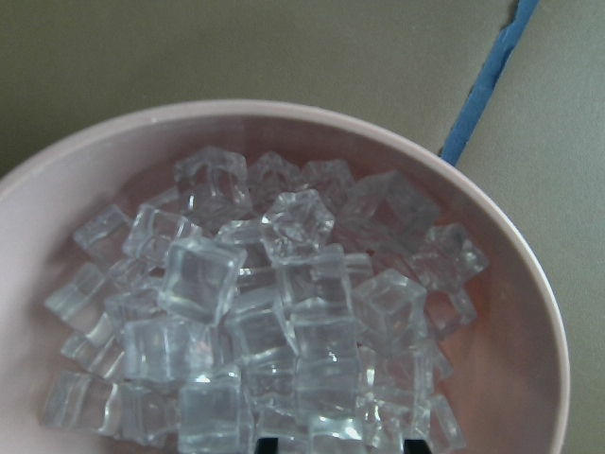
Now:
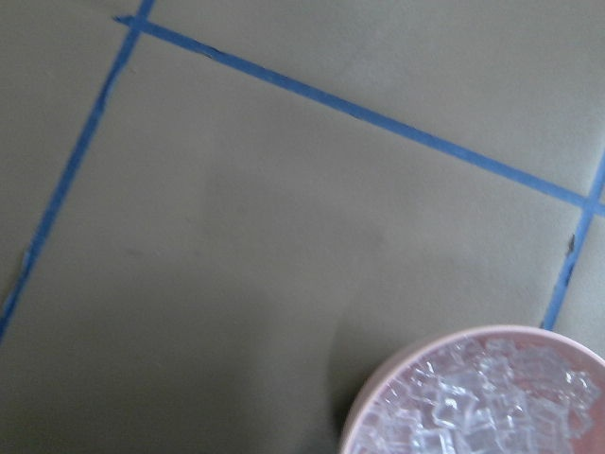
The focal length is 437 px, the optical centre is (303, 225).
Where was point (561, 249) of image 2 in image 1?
[493, 16]
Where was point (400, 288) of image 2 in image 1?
[189, 73]
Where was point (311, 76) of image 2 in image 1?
out of view
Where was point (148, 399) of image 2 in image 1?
out of view
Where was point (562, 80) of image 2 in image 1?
out of view
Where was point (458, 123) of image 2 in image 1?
out of view
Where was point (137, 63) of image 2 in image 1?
out of view
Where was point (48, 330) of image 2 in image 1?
out of view
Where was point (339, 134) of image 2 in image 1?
out of view
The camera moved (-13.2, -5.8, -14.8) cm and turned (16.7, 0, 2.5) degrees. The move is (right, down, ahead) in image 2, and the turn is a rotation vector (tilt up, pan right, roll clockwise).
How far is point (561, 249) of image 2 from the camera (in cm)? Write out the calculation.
In image 1: (493, 16)
Lens distortion: small
With the camera's turn undone = (493, 16) rotated by (-16.7, 0, -2.5) degrees = (470, 150)
Disparity in y = 150 - 249 = -99 px
Pixels from centre = 150 - 225 = -75 px
Depth = (focal length * move down - pixels from centre * move ahead) / disparity = (437 * (-5.8) - (-75) * (-14.8)) / (-99) = (-2534.6 - 1110) / (-99) = -3644.6 / (-99) = 36.8 cm
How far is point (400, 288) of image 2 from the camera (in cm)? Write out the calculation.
In image 1: (189, 73)
Lens distortion: small
With the camera's turn undone = (189, 73) rotated by (-16.7, 0, -2.5) degrees = (192, 211)
Disparity in x = 192 - 400 = -208 px
Pixels from centre = 192 - 303 = -111 px
Depth = (focal length * move right - pixels from centre * move ahead) / disparity = (437 * (-13.2) - (-111) * (-14.8)) / (-208) = (-5768.4 - 1642.8) / (-208) = -7411.2 / (-208) = 35.6 cm
